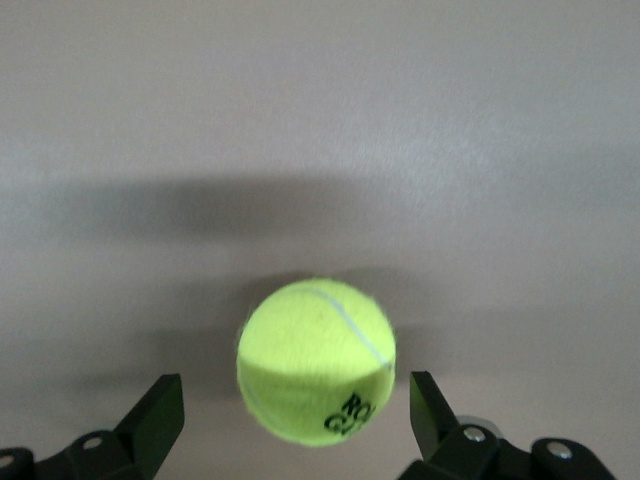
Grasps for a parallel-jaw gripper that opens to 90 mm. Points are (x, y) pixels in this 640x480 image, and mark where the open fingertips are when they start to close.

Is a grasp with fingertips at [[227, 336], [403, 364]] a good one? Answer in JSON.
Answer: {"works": true}

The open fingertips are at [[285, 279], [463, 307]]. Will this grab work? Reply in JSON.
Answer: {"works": false, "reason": "slips"}

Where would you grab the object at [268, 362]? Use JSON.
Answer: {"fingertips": [[218, 345], [414, 354]]}

